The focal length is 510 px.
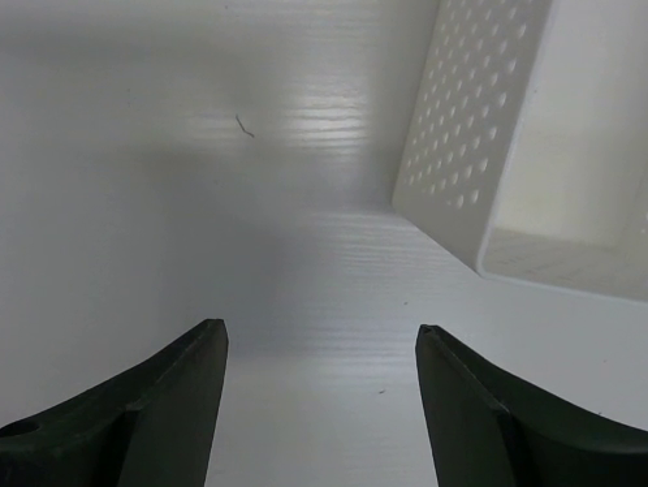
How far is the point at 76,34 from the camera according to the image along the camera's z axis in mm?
203

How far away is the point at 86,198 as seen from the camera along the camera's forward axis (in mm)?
219

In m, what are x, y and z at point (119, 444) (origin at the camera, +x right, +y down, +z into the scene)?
(-0.030, 0.029, 0.072)

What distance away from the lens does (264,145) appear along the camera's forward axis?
0.22m

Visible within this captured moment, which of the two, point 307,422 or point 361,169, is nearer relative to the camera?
point 361,169

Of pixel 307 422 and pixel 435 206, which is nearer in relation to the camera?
pixel 435 206

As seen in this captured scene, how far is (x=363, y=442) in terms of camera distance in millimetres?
263

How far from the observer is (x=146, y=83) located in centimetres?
21.1

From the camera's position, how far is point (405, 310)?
24.8cm

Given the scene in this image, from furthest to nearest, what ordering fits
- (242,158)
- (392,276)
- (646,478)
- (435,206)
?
(392,276) → (242,158) → (435,206) → (646,478)

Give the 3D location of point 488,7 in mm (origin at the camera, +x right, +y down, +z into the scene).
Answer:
(52, -74, 162)

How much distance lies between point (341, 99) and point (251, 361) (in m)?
0.13

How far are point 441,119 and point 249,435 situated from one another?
0.580 feet

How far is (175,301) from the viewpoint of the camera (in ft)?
0.77

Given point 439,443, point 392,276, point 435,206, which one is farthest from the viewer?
point 392,276

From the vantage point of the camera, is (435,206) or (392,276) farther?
(392,276)

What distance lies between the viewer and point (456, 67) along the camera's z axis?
18.2 cm

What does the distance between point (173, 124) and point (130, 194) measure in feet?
0.12

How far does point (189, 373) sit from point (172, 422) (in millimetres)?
13

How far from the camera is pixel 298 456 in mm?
261

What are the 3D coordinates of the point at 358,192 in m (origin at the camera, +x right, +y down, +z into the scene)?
(0.015, -0.023, 0.231)

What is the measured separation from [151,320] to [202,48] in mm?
121

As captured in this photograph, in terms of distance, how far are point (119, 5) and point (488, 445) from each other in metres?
0.20
